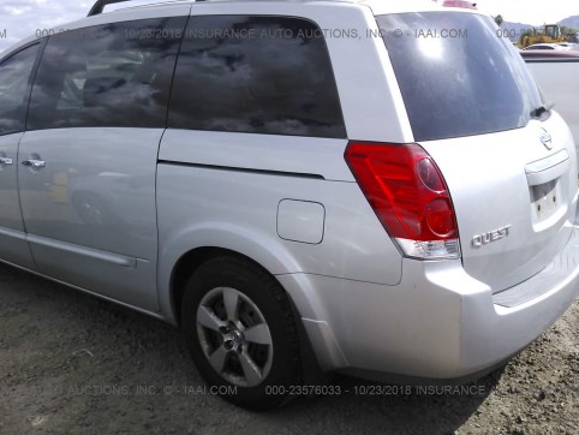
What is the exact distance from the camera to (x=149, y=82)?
3.25 meters

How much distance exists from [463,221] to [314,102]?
2.50 ft

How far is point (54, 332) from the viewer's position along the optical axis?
389 cm

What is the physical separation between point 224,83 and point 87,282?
148 centimetres

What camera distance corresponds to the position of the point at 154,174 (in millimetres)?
3105

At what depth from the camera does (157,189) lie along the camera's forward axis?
3.09 meters

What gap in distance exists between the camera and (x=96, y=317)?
4065 mm

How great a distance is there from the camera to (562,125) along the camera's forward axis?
3473 mm

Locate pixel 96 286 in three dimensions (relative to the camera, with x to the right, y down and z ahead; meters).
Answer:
(-1.09, 0.39, 3.61)

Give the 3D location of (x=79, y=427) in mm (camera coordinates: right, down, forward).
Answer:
(-968, 968, 2908)

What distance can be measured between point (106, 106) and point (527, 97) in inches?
84.3

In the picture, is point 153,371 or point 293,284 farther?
point 153,371

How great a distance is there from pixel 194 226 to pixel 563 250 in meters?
1.77

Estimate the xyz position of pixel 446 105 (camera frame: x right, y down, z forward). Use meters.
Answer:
(0.63, -0.45, 2.65)

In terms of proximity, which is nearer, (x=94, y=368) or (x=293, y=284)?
(x=293, y=284)

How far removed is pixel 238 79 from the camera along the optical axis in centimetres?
291

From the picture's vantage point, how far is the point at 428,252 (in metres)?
2.39

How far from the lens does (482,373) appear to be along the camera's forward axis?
260cm

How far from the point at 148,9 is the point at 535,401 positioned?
2.75 metres

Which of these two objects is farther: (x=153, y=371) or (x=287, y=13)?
(x=153, y=371)

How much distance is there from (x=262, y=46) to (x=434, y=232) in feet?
3.73
